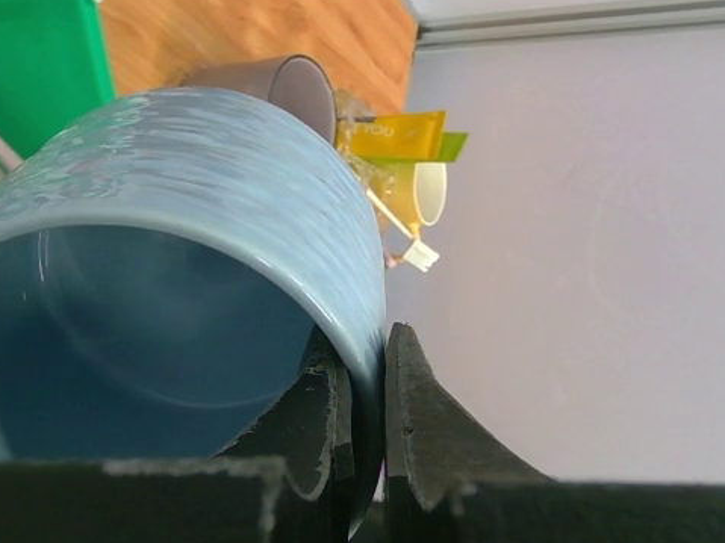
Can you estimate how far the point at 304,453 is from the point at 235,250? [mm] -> Approx. 37 mm
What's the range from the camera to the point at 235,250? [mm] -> Approx. 102 mm
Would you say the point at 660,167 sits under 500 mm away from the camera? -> No
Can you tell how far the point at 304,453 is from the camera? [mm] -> Approx. 79 mm
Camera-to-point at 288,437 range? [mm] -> Approx. 84 mm
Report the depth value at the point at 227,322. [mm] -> Approx. 181 mm
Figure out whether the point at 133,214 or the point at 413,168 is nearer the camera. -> The point at 133,214
